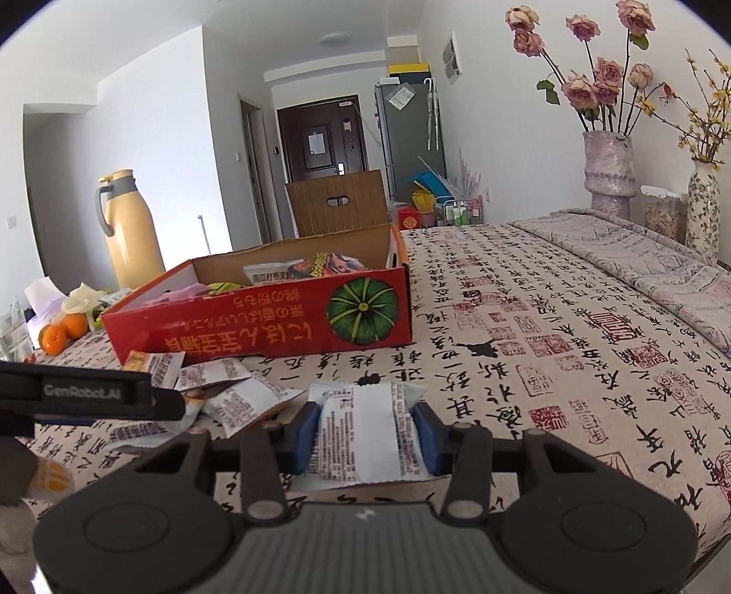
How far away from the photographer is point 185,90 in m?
2.143

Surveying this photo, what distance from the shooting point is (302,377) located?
0.269 m

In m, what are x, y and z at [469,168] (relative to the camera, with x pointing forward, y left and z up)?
(2.128, -0.725, 1.140)

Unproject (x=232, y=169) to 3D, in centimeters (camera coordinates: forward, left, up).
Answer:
(283.5, 129.1, 154.5)

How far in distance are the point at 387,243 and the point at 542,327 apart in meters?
0.261

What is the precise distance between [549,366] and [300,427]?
0.200 metres

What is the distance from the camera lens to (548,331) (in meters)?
0.277

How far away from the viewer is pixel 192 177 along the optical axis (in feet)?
8.251

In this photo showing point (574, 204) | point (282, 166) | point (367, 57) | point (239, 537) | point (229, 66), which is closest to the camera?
point (239, 537)

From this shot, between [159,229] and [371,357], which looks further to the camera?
[159,229]

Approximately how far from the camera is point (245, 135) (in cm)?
322.2

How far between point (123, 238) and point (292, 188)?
759mm

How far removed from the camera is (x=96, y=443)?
0.206 m

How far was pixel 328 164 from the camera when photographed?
4.503m

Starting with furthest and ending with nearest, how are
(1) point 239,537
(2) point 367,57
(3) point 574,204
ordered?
(2) point 367,57, (3) point 574,204, (1) point 239,537

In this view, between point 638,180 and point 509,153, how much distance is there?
1.020 meters

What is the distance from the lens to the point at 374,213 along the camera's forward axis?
4.376ft

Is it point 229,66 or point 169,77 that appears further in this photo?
point 229,66

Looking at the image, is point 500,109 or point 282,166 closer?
point 500,109

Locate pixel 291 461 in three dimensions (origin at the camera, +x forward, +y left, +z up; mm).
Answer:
(90, 21, -37)

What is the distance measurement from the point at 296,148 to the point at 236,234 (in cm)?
228.9

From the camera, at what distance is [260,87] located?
3.488m

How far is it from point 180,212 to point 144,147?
0.805 m
